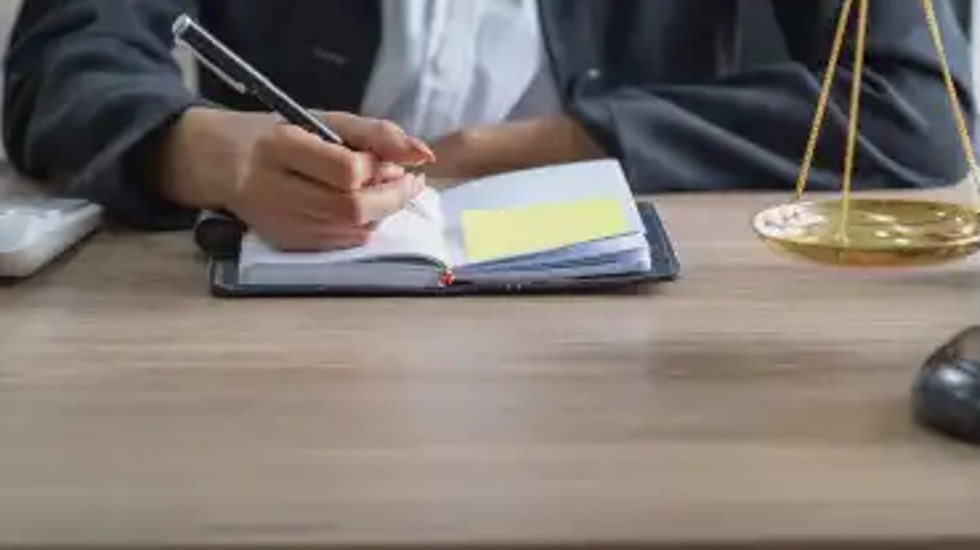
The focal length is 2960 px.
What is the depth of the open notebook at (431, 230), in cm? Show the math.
Endpoints: (238, 256), (639, 214)
True span ≈ 18.0 cm
Span in pixels = √((639 - 238)² + (256 - 214)²) = 403 px
Depth = focal length × true span / span in pixels = 2960 × 18.0 / 403 = 132.2 cm
